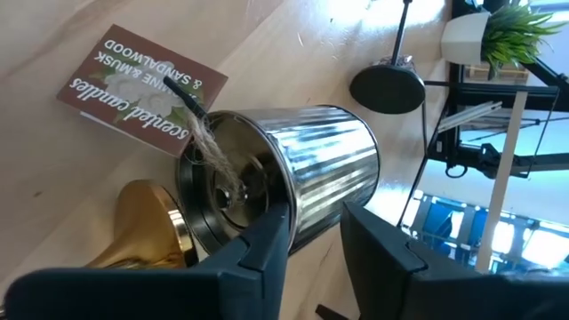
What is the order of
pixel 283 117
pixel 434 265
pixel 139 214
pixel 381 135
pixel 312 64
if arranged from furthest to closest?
pixel 381 135
pixel 312 64
pixel 283 117
pixel 139 214
pixel 434 265

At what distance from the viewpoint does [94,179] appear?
4.74 inches

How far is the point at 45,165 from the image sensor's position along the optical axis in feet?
0.349

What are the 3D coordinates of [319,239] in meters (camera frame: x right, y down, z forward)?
(0.034, 0.081, 0.303)

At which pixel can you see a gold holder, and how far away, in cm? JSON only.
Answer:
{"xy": [141, 232], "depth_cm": 10.0}

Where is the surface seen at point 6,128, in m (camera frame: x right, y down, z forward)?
(-0.095, -0.012, 0.096)

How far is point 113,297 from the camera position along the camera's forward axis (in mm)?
36

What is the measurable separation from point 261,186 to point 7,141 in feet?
0.291

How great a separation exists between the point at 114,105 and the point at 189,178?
1.82 inches

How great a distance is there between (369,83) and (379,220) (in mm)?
218

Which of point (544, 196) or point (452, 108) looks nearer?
point (452, 108)

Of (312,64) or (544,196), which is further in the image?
(544,196)

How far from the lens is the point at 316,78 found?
9.41 inches

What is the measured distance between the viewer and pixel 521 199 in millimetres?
2334

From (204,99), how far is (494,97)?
0.787m

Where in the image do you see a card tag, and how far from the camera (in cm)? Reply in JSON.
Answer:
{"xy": [141, 84], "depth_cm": 11.0}

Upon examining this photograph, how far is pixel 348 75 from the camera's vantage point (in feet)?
0.931

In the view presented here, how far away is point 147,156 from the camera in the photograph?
13.7 cm

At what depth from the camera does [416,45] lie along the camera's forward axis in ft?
1.458
